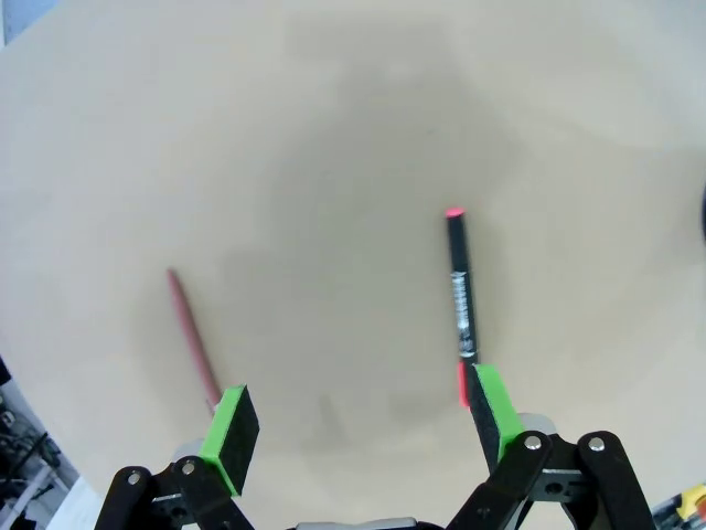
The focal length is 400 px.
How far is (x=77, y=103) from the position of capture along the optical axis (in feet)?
0.619

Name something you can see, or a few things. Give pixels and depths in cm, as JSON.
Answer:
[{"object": "pink pen", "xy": [191, 336], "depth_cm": 23.9}, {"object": "black pen", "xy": [459, 296], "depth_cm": 21.7}]

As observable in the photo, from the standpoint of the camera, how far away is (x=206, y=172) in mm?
204

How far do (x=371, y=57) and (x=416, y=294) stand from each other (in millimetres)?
131

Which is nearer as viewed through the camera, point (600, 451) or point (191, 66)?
point (600, 451)

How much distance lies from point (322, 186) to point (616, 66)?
0.182 m

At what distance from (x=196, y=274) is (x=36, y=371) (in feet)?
0.711

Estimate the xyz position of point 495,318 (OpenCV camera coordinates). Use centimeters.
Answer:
(8.4, 2.8, 23.0)

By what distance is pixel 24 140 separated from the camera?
0.644 ft

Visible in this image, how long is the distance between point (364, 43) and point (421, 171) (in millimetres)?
73

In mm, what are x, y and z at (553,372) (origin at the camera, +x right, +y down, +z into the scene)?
(133, 68, 244)

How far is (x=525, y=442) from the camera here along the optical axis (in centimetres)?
9.3

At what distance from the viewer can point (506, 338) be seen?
0.771ft

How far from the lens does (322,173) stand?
0.666ft

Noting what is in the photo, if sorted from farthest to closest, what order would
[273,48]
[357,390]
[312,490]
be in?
1. [312,490]
2. [357,390]
3. [273,48]

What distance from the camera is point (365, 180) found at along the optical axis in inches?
8.01

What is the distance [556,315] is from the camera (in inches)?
8.98

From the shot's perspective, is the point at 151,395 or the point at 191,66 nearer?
the point at 191,66
